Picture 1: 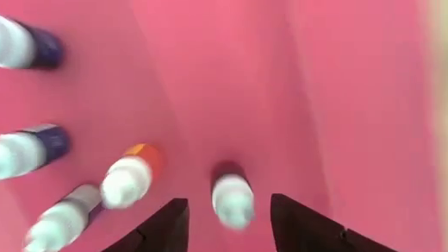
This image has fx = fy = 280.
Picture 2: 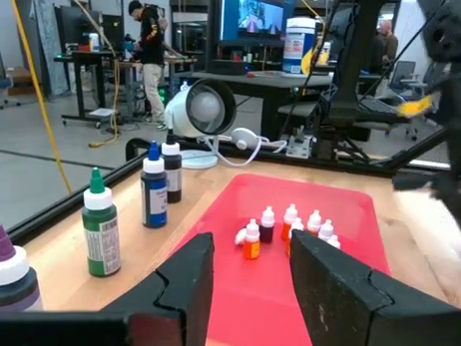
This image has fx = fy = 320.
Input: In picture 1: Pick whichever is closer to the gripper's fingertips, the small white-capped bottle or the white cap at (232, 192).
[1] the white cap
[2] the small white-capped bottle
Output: [1] the white cap
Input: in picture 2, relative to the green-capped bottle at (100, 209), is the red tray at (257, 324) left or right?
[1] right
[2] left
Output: [1] right
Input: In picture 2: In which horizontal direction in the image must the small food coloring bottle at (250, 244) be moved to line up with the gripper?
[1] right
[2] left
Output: [2] left
